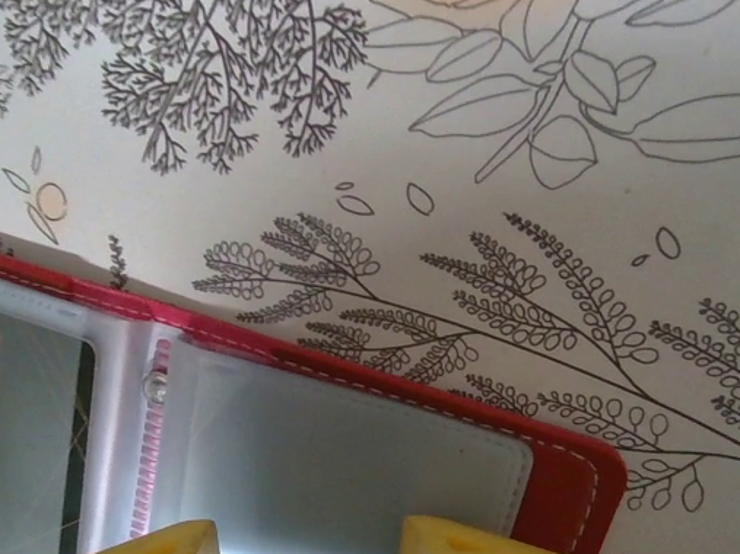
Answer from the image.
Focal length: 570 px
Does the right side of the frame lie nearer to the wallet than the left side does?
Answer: no
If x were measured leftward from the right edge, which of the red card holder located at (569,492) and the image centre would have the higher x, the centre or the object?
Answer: the centre
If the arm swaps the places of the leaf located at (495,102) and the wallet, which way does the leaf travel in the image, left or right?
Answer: left
